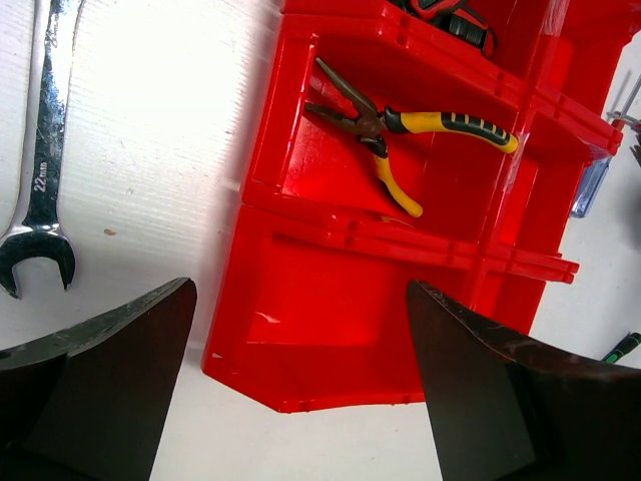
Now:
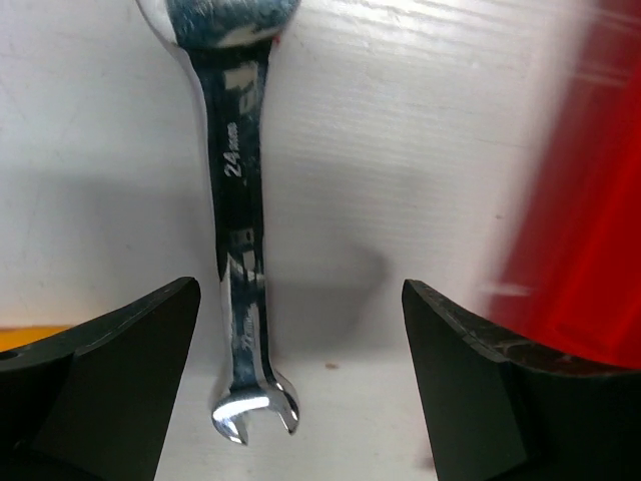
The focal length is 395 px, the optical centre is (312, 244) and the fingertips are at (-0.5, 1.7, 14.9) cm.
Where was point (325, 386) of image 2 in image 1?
[102, 250]
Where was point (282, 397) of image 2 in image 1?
[62, 244]
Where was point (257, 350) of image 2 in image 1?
[47, 193]
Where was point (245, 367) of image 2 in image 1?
[34, 207]
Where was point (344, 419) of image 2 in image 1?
[117, 289]
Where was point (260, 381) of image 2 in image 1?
[45, 222]
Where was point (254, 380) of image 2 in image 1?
[39, 220]
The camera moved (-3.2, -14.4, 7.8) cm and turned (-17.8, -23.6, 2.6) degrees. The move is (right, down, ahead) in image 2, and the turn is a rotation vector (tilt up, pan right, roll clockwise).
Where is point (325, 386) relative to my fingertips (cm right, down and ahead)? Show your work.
Same point in image 1: (102, 250)
Lens distortion: small
With the camera's turn undone = (102, 250) rotated by (17.8, 23.6, -2.6) degrees = (276, 134)
Shift in y = 134 − 386 = -252 px
Pixels from centre = 134 − 244 = -110 px
Depth = (focal length × move down − pixels from centre × move ahead) / shift = (395 × (-14.4) − (-110) × 7.8) / (-252) = (-5688 − (-858)) / (-252) = -4830 / (-252) = 19.2 cm
Right of the camera = (x − centre x) × depth / focal length = (325 − 312) × 19.2 / 395 = 0.6 cm
Down from the camera = (y − centre y) × depth / focal length = (386 − 244) × 19.2 / 395 = 6.9 cm
Offset = (right, down, depth) − fingertips = (0.6, 6.9, 19.2) − (-0.5, 1.7, 14.9) = (1.1, 5.2, 4.3) cm
Would the fingertips close on that exact spot? no
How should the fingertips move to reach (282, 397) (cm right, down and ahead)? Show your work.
Same point in image 1: (62, 244)
Lens distortion: small
With the camera's turn undone = (62, 244) rotated by (17.8, 23.6, -2.6) degrees = (244, 132)
Shift in y = 132 − 397 = -265 px
Pixels from centre = 132 − 244 = -112 px
Depth = (focal length × move down − pixels from centre × move ahead) / shift = (395 × (-14.4) − (-112) × 7.8) / (-265) = (-5688 − (-873.6)) / (-265) = -4814.4 / (-265) = 18.2 cm
Right of the camera = (x − centre x) × depth / focal length = (282 − 312) × 18.2 / 395 = -1.4 cm
Down from the camera = (y − centre y) × depth / focal length = (397 − 244) × 18.2 / 395 = 7.0 cm
Offset = (right, down, depth) − fingertips = (-1.4, 7.0, 18.2) − (-0.5, 1.7, 14.9) = (-0.9, 5.3, 3.3) cm
Would the fingertips close on that exact spot? no
